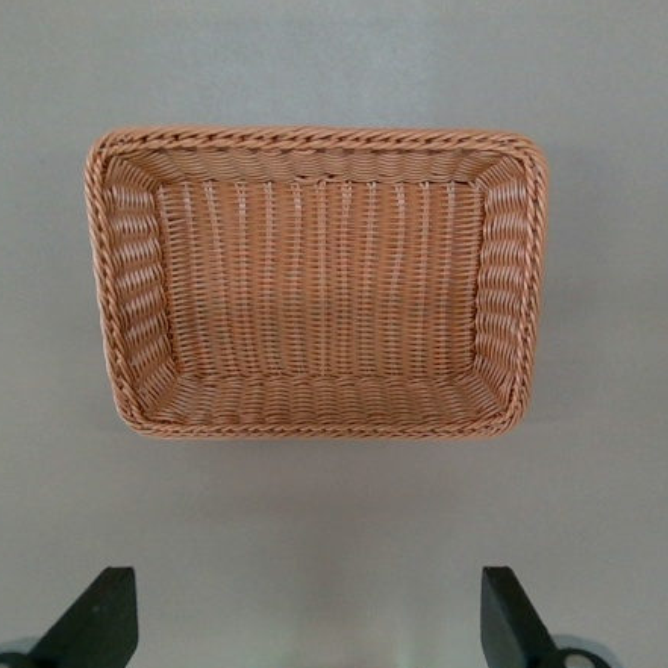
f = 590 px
- how far do the fingers have to go forward to get to the brown basket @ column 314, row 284
[A] 8.0 inches
[B] 4.5 inches
[C] 14.1 inches
- C
- up/down in my cam frame to face the brown basket
[A] up
[B] down
- A
